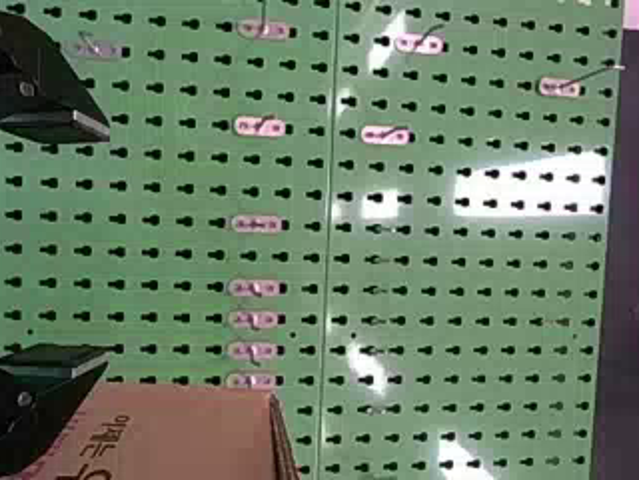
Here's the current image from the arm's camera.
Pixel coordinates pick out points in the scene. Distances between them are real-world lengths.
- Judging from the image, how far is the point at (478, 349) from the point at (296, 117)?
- 498 millimeters
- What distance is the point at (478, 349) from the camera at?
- 762 millimeters
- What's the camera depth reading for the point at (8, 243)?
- 604 millimeters
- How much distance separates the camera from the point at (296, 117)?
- 664 millimeters
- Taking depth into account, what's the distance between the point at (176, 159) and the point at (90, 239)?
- 176 millimeters
